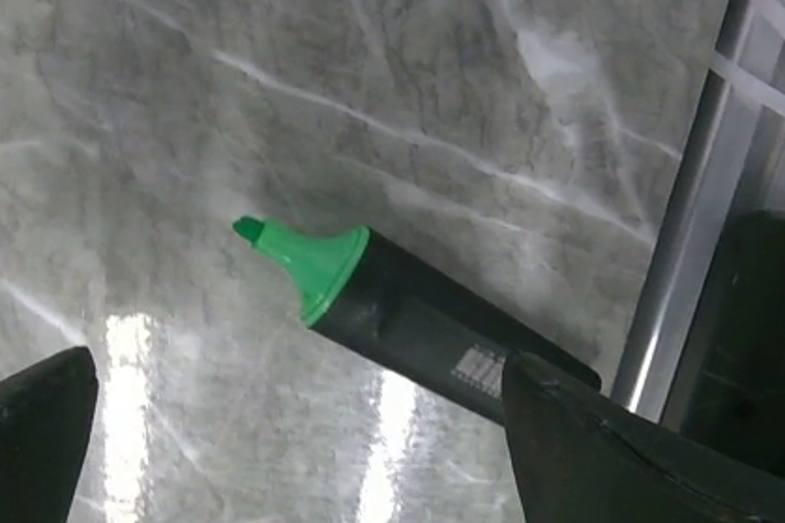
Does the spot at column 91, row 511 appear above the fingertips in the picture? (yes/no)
no
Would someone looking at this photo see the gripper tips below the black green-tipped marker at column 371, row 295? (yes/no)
yes
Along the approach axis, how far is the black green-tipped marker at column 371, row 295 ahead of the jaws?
2 centimetres
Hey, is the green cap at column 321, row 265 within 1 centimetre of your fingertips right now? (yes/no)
no
